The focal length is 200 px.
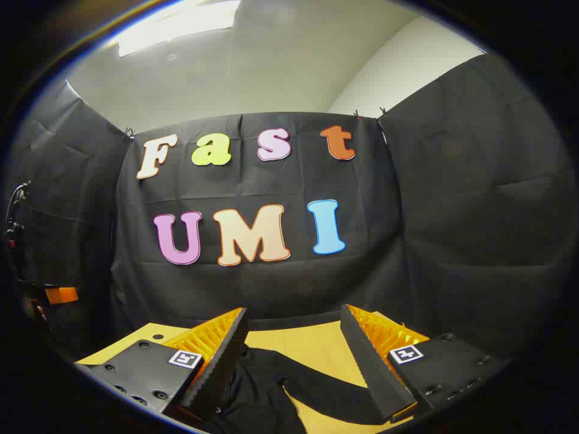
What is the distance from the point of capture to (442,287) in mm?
677

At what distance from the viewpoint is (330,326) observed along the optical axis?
0.647 metres

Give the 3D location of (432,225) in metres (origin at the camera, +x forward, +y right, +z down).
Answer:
(0.787, 0.691, 0.028)

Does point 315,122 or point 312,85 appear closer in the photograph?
point 315,122

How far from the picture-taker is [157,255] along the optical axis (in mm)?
817

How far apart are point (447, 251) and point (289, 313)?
0.822 meters

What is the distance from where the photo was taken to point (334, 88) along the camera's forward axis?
6.005ft

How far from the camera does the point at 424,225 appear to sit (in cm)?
83.4

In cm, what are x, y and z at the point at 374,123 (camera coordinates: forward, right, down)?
(114.6, 57.4, -74.7)

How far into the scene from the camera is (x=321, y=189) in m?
0.981

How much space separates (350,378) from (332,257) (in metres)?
0.635

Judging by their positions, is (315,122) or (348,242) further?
(315,122)

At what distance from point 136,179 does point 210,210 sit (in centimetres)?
54.6

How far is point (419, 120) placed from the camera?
790mm

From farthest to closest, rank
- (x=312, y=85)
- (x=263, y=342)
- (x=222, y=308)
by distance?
(x=312, y=85)
(x=222, y=308)
(x=263, y=342)

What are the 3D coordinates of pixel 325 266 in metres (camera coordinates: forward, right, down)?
(0.886, 0.168, 0.255)

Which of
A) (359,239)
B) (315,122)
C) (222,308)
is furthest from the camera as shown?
(315,122)

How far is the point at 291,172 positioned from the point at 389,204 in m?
0.561

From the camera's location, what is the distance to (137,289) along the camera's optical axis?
75.9 centimetres

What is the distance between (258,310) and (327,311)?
1.098 ft

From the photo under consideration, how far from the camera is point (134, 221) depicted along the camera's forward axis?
82.8cm

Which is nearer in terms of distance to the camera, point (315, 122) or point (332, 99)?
point (315, 122)

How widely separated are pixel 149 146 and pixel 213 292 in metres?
1.034
